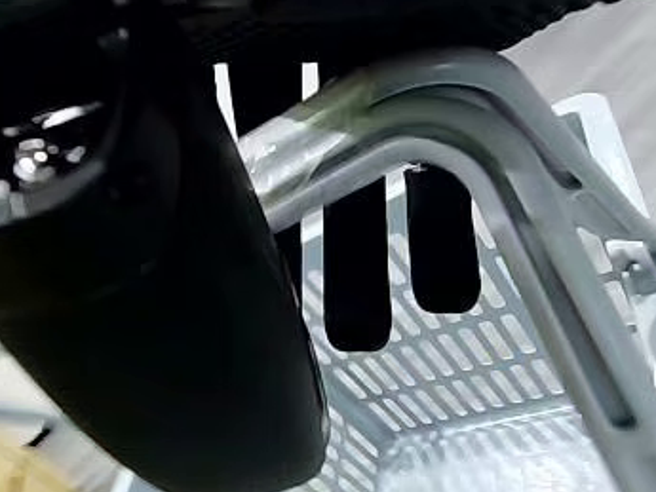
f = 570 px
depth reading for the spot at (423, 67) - 7 centimetres.
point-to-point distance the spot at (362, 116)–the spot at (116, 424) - 5 centimetres.
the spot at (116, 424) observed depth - 8 centimetres.
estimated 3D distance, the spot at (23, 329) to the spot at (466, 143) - 6 centimetres.
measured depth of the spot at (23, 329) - 6 centimetres.
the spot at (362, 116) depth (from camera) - 7 centimetres.
